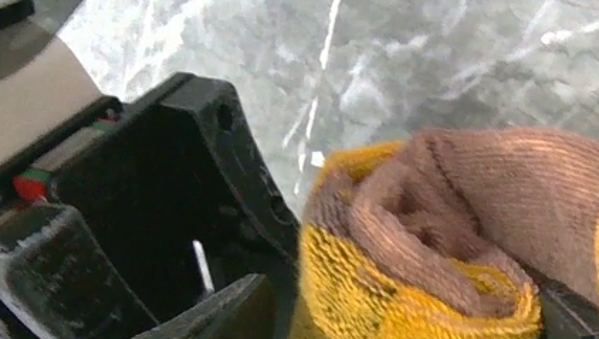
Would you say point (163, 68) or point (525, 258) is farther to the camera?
point (163, 68)

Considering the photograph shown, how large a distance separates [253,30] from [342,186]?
131mm

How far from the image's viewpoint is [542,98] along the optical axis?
15.4 centimetres

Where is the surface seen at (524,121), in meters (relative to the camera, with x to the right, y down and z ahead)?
(0.060, -0.013, 0.159)

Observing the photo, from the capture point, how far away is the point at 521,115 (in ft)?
0.522

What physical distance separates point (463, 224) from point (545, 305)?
1.30 inches

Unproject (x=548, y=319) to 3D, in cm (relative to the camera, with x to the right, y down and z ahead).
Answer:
(4.8, 2.9, 11.1)

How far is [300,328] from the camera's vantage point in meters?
0.142

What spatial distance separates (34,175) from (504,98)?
0.381 ft

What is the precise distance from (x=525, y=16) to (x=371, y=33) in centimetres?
6.0

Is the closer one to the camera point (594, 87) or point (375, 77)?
point (594, 87)

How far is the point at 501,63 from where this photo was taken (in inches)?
6.42

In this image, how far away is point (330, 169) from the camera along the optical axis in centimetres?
15.7

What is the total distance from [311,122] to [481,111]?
8.1 cm

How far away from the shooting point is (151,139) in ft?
0.580

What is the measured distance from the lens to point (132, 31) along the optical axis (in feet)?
1.172

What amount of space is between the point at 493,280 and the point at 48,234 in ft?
0.297

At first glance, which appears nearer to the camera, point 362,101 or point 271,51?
point 362,101

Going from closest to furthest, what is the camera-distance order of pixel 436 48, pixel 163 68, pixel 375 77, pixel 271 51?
pixel 436 48
pixel 375 77
pixel 271 51
pixel 163 68

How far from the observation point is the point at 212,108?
0.580 feet

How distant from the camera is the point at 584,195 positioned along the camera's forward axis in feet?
0.384

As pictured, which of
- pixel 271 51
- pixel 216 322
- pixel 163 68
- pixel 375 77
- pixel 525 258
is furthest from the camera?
pixel 163 68

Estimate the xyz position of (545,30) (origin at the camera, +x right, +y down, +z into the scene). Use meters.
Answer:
(0.063, -0.036, 0.151)
